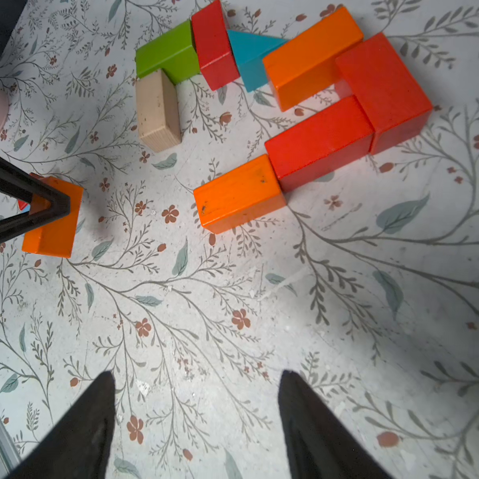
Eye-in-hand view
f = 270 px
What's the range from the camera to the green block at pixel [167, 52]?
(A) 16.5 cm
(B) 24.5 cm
B

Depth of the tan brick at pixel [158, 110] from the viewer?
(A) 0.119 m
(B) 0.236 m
B

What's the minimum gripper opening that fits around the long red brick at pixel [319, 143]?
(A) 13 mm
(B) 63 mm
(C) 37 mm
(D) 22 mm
C

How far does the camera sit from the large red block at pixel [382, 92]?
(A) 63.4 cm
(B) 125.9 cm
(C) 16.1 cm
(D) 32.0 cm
C

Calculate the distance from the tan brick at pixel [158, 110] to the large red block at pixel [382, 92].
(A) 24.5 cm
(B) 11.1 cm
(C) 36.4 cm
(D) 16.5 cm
D

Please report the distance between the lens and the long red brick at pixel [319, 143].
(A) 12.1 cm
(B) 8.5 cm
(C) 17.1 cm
C

